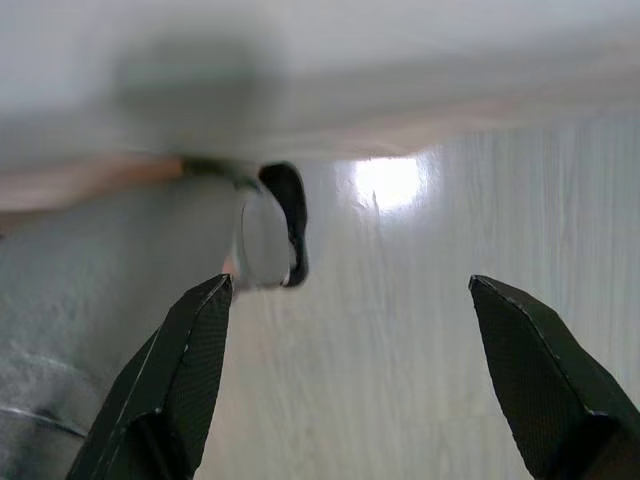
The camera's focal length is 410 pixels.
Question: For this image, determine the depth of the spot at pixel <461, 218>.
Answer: 592 millimeters

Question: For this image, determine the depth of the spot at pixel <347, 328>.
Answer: 619 millimeters

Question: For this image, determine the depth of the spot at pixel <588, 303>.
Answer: 606 millimeters

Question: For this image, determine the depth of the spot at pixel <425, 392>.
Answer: 633 millimeters

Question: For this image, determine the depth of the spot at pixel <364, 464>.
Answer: 643 millimeters

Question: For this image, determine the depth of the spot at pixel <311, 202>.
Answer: 580 millimeters

